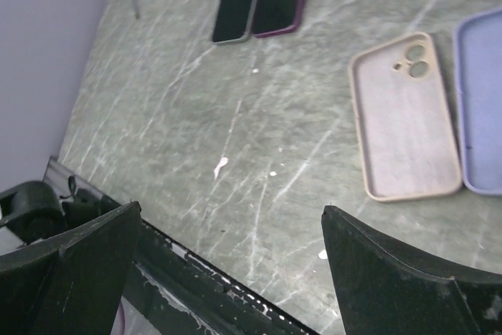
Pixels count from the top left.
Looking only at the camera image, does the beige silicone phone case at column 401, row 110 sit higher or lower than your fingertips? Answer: higher
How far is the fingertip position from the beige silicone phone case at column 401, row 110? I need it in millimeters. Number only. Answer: 220
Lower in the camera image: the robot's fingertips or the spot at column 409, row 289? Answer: the spot at column 409, row 289
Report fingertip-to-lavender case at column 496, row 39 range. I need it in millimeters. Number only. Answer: 268
